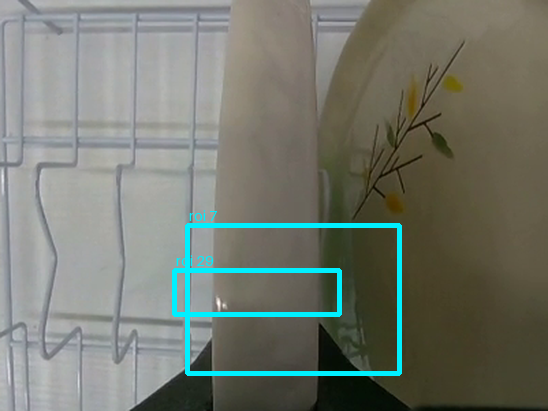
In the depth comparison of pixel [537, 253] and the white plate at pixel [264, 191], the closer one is the white plate at pixel [264, 191].
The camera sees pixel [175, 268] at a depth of thirty centimetres.
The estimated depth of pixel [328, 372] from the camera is ten centimetres.
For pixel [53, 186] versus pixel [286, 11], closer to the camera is pixel [286, 11].
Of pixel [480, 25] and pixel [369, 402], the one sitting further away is pixel [480, 25].
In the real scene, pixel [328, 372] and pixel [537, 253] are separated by six centimetres, point to point.
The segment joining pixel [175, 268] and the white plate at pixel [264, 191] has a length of twenty-two centimetres.
